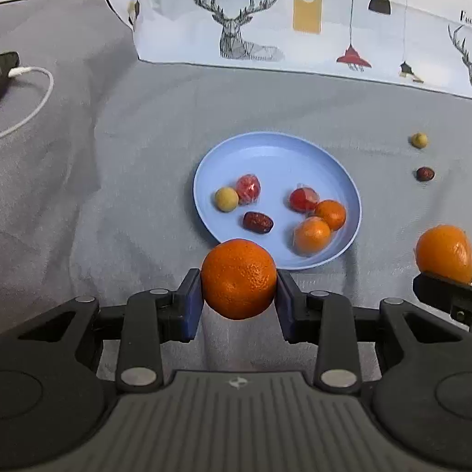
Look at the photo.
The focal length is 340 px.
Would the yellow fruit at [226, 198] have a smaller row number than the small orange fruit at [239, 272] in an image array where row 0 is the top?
yes
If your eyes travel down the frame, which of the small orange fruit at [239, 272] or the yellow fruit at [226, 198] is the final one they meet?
the small orange fruit
